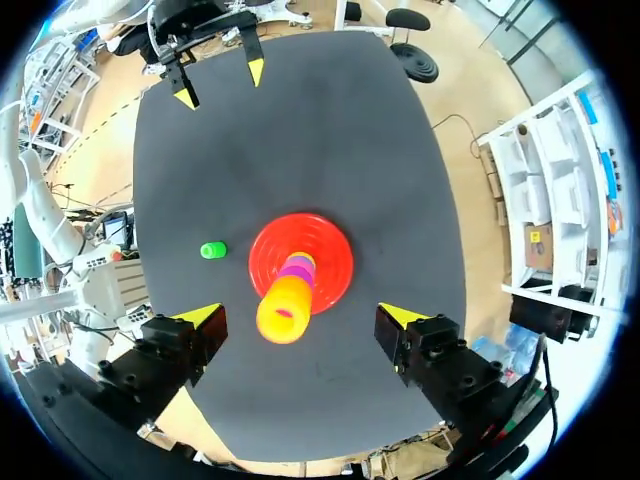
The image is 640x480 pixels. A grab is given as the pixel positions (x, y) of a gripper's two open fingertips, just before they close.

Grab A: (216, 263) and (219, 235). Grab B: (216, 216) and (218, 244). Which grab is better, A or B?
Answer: A

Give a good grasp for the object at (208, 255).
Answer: [[214, 236], [218, 263]]

